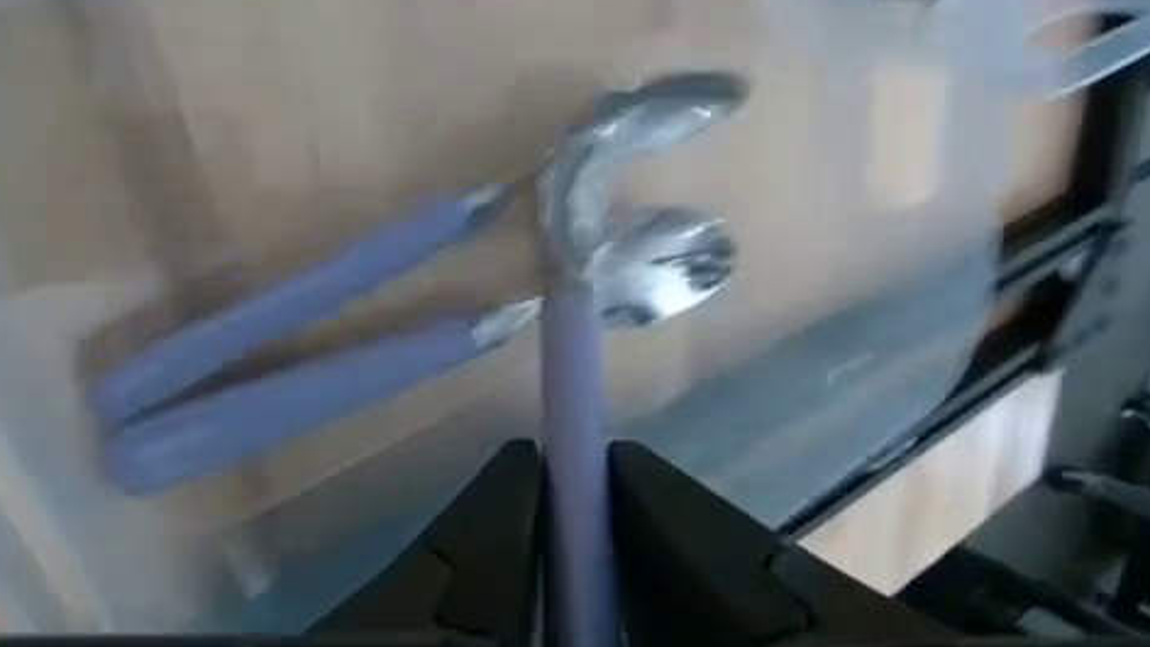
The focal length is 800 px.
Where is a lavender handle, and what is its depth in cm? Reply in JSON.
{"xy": [230, 426], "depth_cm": 16.6}
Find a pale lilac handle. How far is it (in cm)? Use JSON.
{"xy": [572, 513], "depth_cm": 9.2}
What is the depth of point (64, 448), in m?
0.161
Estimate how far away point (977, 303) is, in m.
0.330
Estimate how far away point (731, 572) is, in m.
0.069
